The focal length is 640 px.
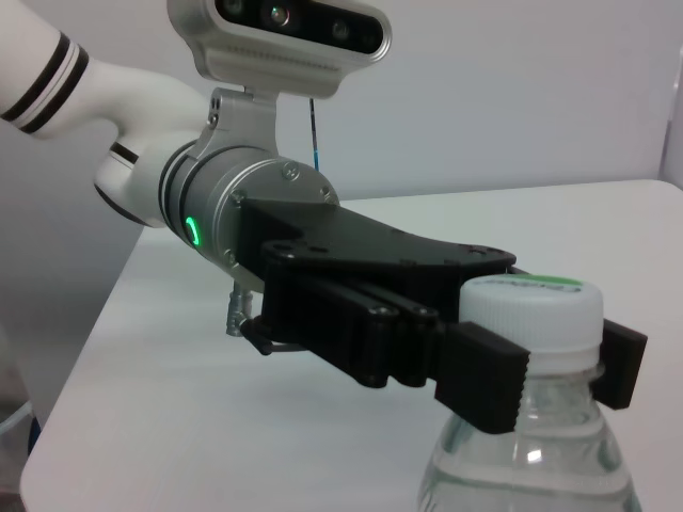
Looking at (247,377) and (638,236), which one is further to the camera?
(638,236)

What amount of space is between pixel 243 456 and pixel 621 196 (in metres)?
0.533

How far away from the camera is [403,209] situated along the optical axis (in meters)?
0.729

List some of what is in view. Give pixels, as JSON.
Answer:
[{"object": "bottle", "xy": [535, 449]}]

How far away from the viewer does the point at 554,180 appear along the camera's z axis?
772 millimetres

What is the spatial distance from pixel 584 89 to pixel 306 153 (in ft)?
1.037

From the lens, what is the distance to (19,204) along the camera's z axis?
0.728 m

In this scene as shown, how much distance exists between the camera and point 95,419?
439mm

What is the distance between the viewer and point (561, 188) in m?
0.763

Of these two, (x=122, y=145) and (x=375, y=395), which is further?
(x=375, y=395)

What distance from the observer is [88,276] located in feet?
2.556

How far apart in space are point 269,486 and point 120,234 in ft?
1.526

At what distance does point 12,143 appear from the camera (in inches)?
27.35

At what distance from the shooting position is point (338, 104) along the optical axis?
0.710 meters

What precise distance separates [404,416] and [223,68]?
0.938 ft

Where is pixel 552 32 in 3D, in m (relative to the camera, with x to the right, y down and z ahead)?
(0.216, -0.239, 0.691)

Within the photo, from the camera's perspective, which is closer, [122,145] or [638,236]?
[122,145]

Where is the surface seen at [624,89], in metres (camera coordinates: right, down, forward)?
(0.307, -0.187, 0.725)
